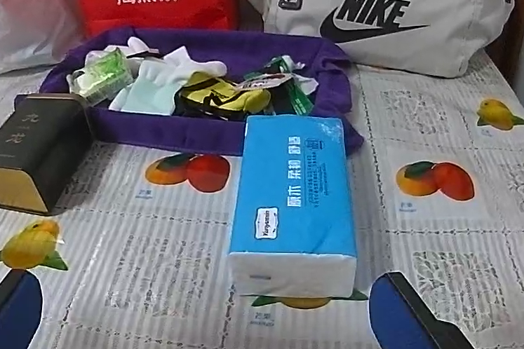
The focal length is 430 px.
Out of the blue tissue pack and the grey Nike pouch, which is the smaller object in actual size?

the blue tissue pack

How should the blue tissue pack at (292, 243) be displaced, using the camera's left/right, up/down and forward/back directions, so that it sits where the purple cloth at (245, 50) is?

left 4mm; up 204mm; forward 299mm

To get the purple cloth at (245, 50) over to the grey Nike pouch, would it have to go right or left in the image?

right

depth check: moving the grey Nike pouch to the blue tissue pack, does it go closer to the camera or farther from it?

closer

Is the grey Nike pouch down or up from the blue tissue pack, going by the image?

up

